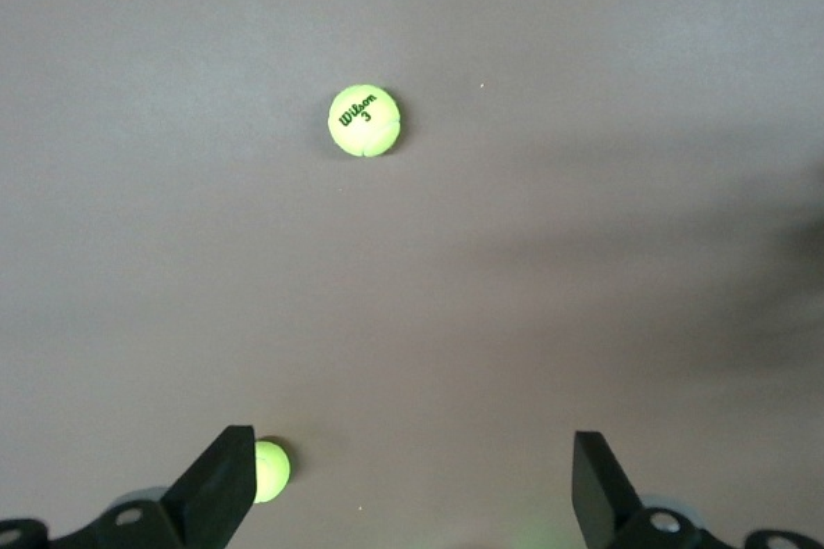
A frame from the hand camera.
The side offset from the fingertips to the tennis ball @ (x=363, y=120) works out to 6.9 centimeters to the left.
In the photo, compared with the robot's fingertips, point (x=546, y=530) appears lower.
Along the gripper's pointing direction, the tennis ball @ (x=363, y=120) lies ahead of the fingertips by 34.8 centimeters.
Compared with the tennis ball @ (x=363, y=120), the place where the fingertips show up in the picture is lower.
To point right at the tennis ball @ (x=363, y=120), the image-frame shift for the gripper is up.
